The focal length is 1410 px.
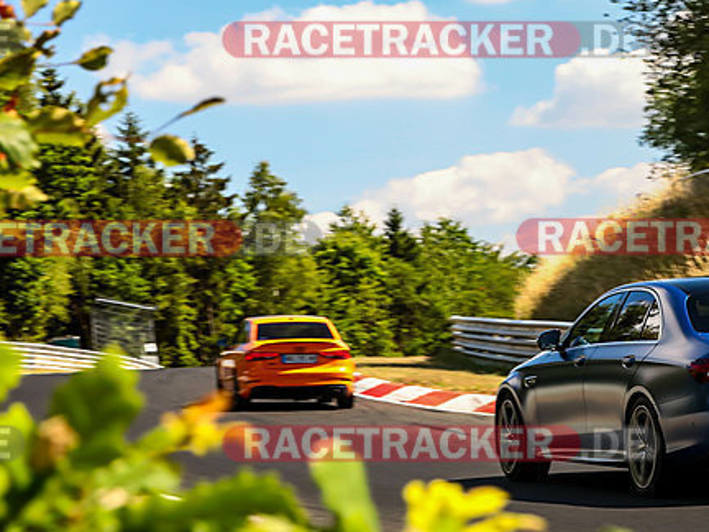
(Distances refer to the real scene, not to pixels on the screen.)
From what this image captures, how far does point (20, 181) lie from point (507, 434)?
10.5 m

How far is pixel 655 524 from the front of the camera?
9.09m

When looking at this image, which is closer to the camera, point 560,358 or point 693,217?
point 560,358

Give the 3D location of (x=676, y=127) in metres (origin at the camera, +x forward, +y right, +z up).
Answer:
(39.78, 9.16, 3.94)

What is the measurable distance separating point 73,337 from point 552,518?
173ft

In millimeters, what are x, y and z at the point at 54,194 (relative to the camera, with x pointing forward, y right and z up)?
(66197, -13811, 3294)

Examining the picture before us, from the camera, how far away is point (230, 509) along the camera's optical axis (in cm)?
158

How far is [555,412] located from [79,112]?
9662 millimetres

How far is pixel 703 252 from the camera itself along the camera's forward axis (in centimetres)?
2904

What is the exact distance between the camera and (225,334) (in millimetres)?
76463

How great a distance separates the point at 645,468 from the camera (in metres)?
10.5

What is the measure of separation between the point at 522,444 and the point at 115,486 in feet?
35.9

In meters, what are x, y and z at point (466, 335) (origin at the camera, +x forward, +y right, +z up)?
(32.24, 2.57, -1.60)

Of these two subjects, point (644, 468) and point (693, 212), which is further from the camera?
point (693, 212)

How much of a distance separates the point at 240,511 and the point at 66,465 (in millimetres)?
224

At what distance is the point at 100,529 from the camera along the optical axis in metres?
1.68

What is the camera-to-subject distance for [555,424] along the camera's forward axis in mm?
12006

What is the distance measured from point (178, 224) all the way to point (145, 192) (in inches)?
279

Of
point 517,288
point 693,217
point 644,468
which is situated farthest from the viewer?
point 517,288

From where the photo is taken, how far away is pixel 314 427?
18.5 m

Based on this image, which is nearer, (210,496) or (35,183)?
(210,496)

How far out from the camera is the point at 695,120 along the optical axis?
123 feet

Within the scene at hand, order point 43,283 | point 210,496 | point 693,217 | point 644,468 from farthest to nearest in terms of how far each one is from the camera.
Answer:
point 43,283 > point 693,217 > point 644,468 > point 210,496
